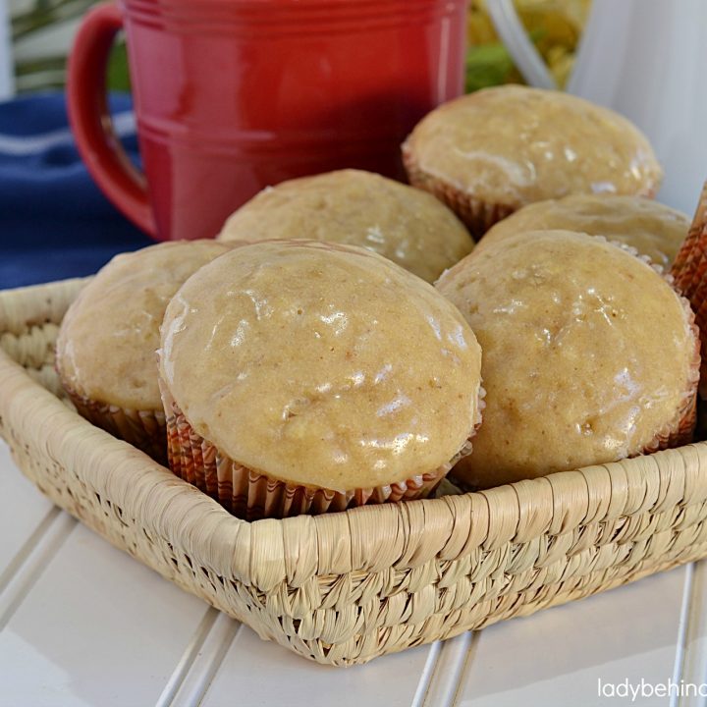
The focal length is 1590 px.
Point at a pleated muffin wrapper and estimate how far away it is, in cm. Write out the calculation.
Position in the image: (269, 489)
Edges: (169, 462), (431, 492)
Apparent size = sqrt((431 - 169)^2 + (492 - 462)^2) = 264 px
Real size: about 5.8 cm
Depth = focal length * real size / apparent size = 1590 * 5.8 / 264 = 34.9 cm
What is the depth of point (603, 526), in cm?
35.9
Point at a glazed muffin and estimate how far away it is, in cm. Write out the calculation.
Position in the image: (313, 379)
Edges: (160, 367), (478, 391)
Apparent size = sqrt((478 - 160)^2 + (391 - 367)^2) = 319 px
Real size: about 7.0 cm
Depth = focal length * real size / apparent size = 1590 * 7.0 / 319 = 34.9 cm
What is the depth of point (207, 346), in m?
0.350
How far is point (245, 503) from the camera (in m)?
0.354
